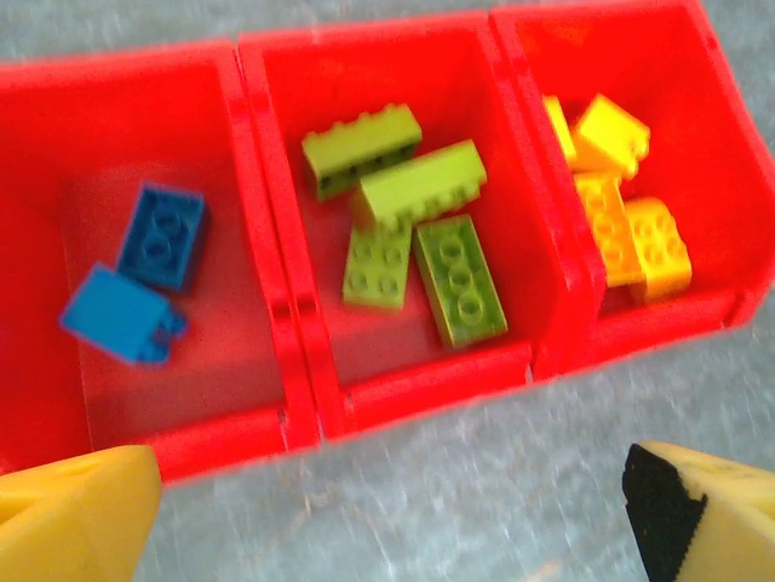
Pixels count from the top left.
In the picture, would the orange-yellow brick at [662, 255] be moved right or left to get to the lime green brick at [466, 308]? Answer: Left
Advancing 100 mm: do the gripper fingertips stop short of the lime green brick at [466, 308]? Write 1 for yes and 0 for no. Answer: 1
Would 320 mm of travel straight ahead put the fingertips further forward than the orange-yellow brick at [662, 255]? Write 1 for yes and 0 for no. Answer: 1
